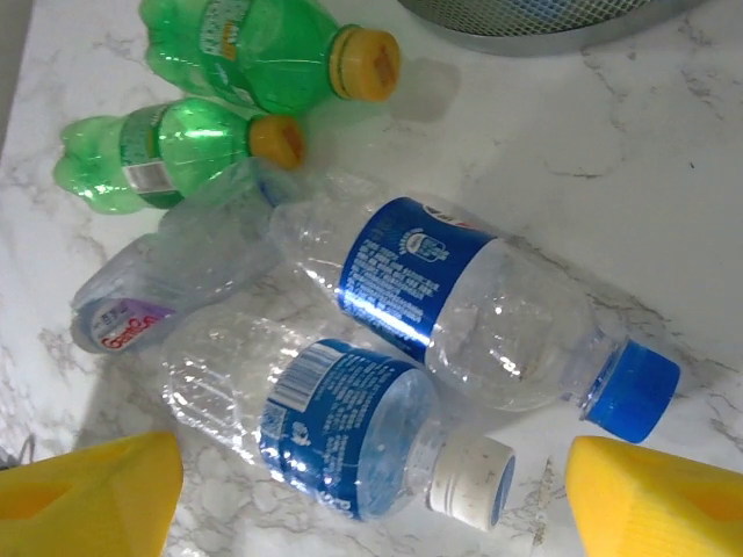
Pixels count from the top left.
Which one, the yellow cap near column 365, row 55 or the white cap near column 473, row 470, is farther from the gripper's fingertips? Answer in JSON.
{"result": "yellow cap"}
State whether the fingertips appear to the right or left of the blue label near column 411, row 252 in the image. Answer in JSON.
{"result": "left"}
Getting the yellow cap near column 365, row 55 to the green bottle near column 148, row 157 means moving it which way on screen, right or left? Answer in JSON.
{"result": "left"}
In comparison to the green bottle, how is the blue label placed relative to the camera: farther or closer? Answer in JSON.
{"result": "closer"}
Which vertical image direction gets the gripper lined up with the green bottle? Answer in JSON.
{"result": "up"}
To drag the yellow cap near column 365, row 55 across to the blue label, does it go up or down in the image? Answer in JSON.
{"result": "down"}
